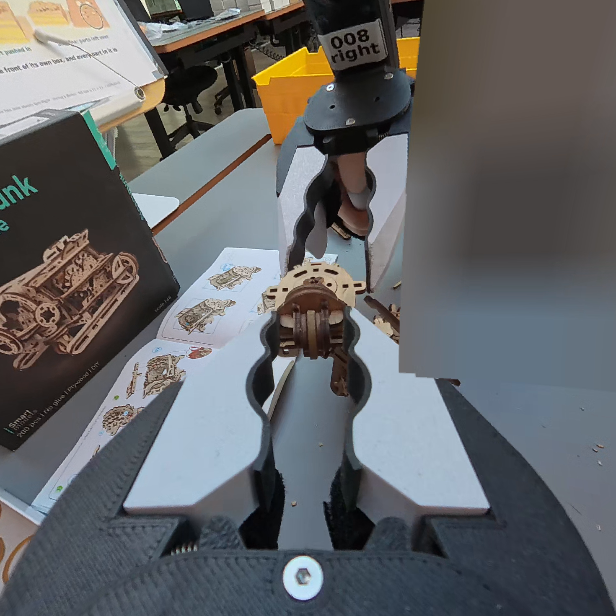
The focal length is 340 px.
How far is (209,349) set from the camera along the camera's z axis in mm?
295

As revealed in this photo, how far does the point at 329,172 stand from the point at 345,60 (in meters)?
0.078

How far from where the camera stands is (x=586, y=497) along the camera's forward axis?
179 millimetres

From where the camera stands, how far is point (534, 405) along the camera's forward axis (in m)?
0.223

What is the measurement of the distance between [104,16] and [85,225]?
30.9 cm

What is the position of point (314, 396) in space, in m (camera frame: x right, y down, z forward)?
(0.005, 0.070, 0.253)

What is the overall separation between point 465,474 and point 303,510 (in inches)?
6.38

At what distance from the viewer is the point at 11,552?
199mm

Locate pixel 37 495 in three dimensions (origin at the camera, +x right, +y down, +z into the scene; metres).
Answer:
(-0.186, 0.131, 0.223)

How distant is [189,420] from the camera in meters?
0.080

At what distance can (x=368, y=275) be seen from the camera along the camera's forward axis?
19.0 centimetres

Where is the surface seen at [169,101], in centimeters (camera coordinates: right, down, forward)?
(-99.2, -146.2, 264.1)

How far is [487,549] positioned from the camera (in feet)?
0.171

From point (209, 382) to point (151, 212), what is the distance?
1.620 ft

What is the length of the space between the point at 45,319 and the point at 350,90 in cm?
27.3

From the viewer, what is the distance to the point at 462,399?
85mm

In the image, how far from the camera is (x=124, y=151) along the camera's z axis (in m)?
3.409
